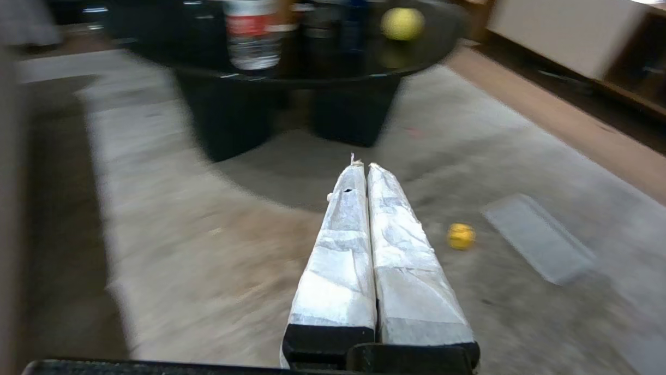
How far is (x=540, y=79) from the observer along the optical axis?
1.71m

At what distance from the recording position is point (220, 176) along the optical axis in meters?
1.03

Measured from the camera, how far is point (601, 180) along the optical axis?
1184 millimetres

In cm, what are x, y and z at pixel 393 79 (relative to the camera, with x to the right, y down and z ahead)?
(11.4, -20.5, 67.6)

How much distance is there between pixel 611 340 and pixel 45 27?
2.23 m

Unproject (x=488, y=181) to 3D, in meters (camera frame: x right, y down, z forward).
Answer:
(0.496, -0.018, 1.124)

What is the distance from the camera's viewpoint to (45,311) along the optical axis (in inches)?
28.01

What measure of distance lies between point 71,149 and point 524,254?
134.2cm

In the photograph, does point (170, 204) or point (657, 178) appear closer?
point (170, 204)

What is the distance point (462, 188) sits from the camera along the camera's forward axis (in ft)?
3.58

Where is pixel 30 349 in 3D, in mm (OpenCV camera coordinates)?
(-580, 310, 660)

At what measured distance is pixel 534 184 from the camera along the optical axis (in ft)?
3.73

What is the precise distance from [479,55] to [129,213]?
176.8 centimetres

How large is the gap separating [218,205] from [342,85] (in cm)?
51.6

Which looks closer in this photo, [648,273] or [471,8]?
[648,273]

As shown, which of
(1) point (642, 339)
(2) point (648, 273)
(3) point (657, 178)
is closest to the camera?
(1) point (642, 339)

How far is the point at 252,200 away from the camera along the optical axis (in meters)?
0.98

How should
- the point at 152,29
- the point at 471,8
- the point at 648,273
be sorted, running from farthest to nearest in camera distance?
1. the point at 471,8
2. the point at 648,273
3. the point at 152,29

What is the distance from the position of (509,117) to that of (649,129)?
61.0cm

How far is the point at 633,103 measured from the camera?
5.110ft

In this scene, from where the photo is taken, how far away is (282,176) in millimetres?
1057

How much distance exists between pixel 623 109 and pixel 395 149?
1162 millimetres

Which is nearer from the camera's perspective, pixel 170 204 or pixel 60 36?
pixel 170 204
